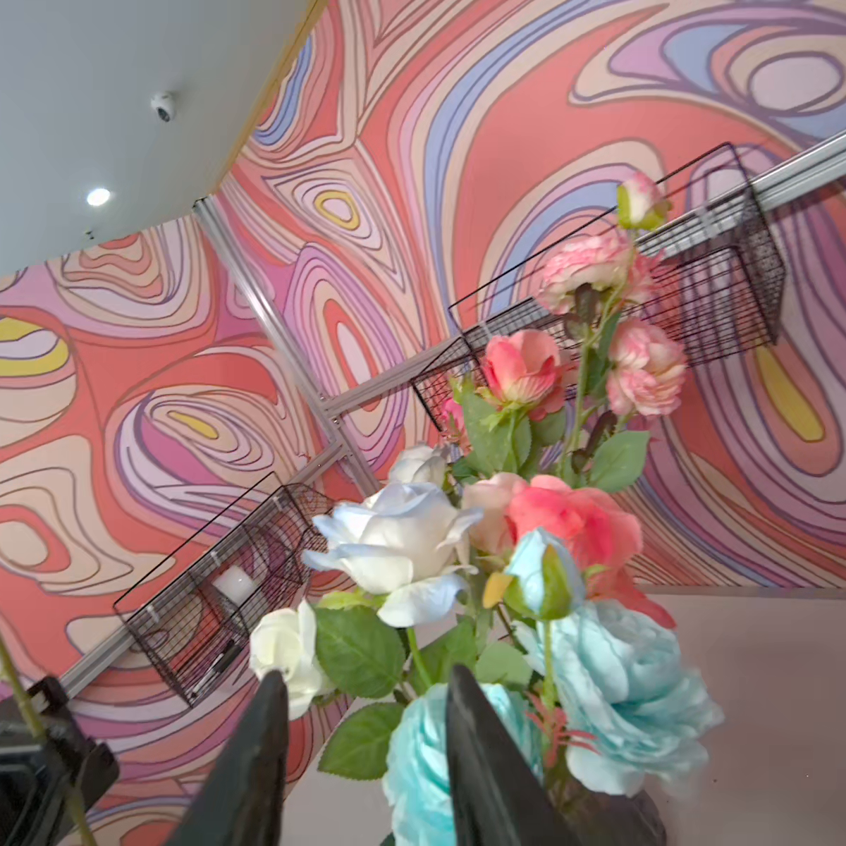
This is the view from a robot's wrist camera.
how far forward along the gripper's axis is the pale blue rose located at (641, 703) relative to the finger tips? 0.052 meters.
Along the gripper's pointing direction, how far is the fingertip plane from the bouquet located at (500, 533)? 0.145 meters.
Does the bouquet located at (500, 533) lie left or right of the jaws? Right.
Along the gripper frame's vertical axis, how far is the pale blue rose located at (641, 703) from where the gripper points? Down 0.082 meters.
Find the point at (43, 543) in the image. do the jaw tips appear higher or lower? Lower.
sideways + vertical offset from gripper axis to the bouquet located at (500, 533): Right 0.082 meters, down 0.082 meters.
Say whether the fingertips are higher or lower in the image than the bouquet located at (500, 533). Lower.
